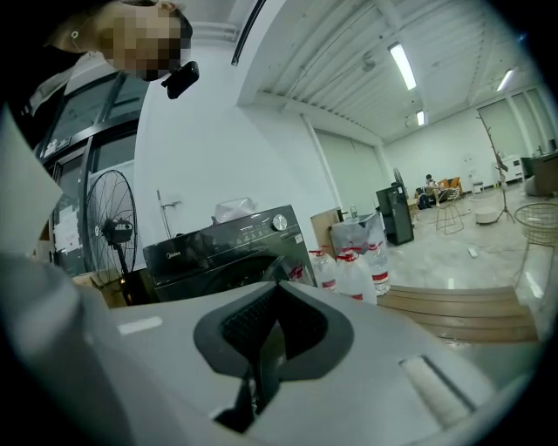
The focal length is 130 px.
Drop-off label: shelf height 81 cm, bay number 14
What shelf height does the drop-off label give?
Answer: The label gives a shelf height of 81 cm.
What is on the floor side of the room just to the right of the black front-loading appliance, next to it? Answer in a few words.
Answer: Clear plastic bottles with red labels
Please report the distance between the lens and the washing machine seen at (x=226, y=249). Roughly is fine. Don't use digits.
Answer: Forty-one centimetres
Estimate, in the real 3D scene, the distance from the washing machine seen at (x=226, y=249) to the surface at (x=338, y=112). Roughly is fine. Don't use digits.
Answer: Three hundred thirty-eight centimetres
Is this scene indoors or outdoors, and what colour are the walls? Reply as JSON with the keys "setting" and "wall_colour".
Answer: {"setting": "indoors", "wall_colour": "white"}
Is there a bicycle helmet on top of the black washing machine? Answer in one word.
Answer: No
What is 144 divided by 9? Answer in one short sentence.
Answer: 144 divided by 9 is 16.
